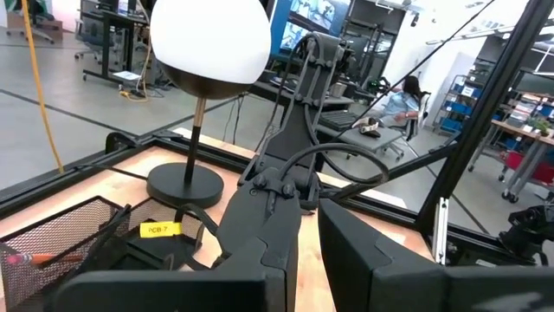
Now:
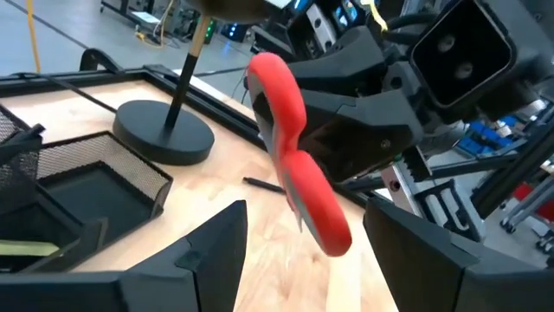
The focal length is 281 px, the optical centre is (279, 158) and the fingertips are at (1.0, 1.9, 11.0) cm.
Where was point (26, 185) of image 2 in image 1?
[122, 244]
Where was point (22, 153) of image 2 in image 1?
[119, 225]
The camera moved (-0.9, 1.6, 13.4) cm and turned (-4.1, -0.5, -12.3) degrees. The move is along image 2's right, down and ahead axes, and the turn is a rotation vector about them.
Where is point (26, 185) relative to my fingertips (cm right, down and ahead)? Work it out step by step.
Same point in image 1: (122, 244)
Lens distortion: small
Without the rotation = (122, 244) rotated by (4.1, 0.5, 12.3) degrees = (115, 188)
Parallax in x = 115 - 26 = 89 px
Pixels from centre = 115 - 279 = -164 px
Depth = (focal length * move right - pixels from centre * move ahead) / parallax = (281 * (-0.9) - (-164) * 13.4) / 89 = (-252.9 - (-2197.6)) / 89 = 1944.7 / 89 = 21.9 cm
Right of the camera: about -20.0 cm
Down from the camera: about 2.1 cm
From the fingertips = (right, down, depth) - fingertips = (-20.0, 2.1, 21.9) - (1.0, 1.9, 11.0) = (-21.0, 0.2, 10.9) cm
Would closing now pinch that exact spot? no
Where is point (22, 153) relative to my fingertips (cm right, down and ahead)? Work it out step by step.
Same point in image 1: (119, 225)
Lens distortion: small
Without the rotation = (119, 225) rotated by (4.1, 0.5, 12.3) degrees = (115, 169)
Parallax in x = 115 - 22 = 93 px
Pixels from centre = 115 - 279 = -164 px
Depth = (focal length * move right - pixels from centre * move ahead) / parallax = (281 * (-0.9) - (-164) * 13.4) / 93 = (-252.9 - (-2197.6)) / 93 = 1944.7 / 93 = 20.9 cm
Right of the camera: about -19.3 cm
Down from the camera: about -0.4 cm
From the fingertips = (right, down, depth) - fingertips = (-19.3, -0.4, 20.9) - (1.0, 1.9, 11.0) = (-20.3, -2.3, 9.9) cm
Would closing now pinch that exact spot? no
